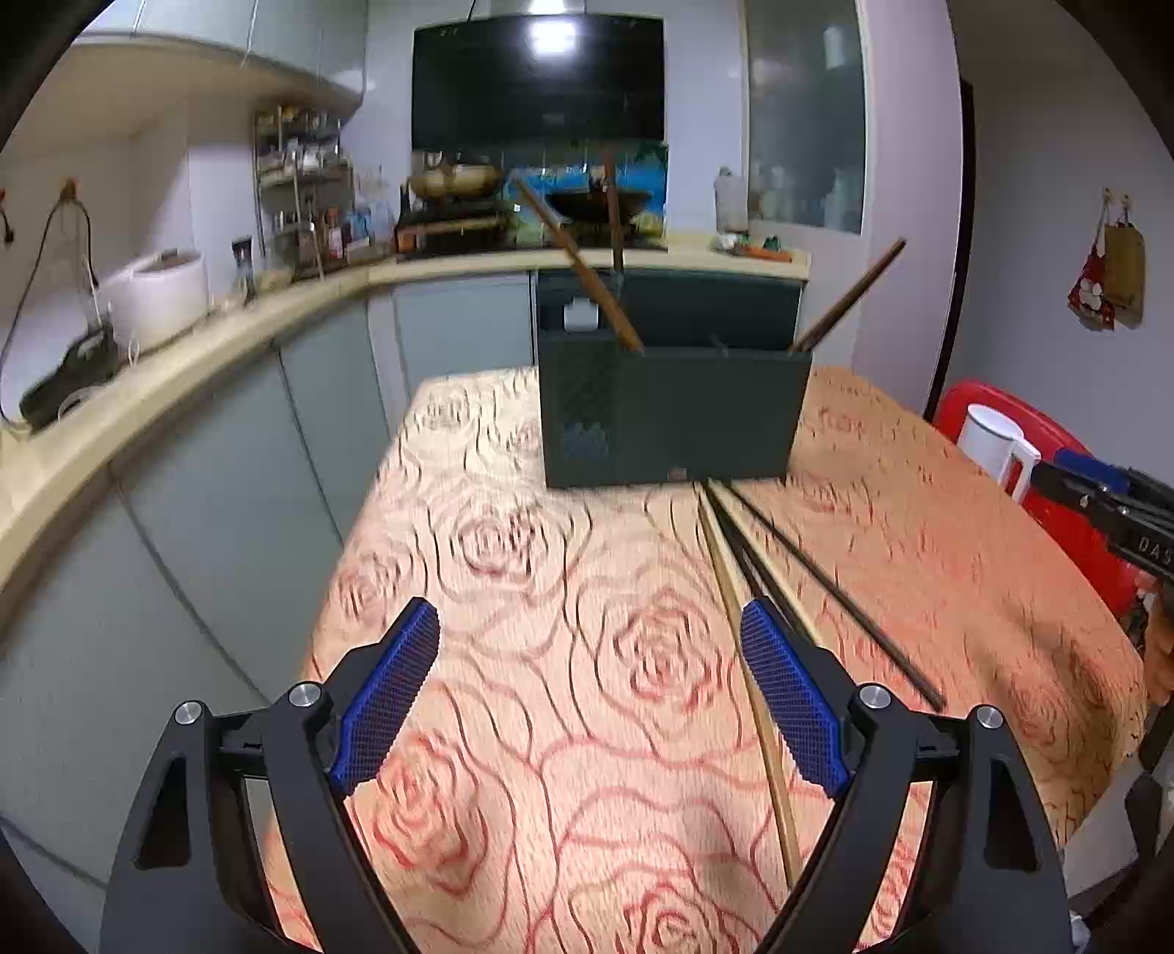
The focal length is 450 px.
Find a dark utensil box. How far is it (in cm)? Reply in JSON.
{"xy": [698, 405], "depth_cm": 32.2}
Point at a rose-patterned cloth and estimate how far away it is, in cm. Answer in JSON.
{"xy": [569, 789], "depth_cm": 16.8}
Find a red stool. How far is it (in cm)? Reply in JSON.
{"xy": [952, 419], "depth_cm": 73.0}
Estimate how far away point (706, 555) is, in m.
0.296
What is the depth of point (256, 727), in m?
0.060
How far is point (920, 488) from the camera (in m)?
0.358
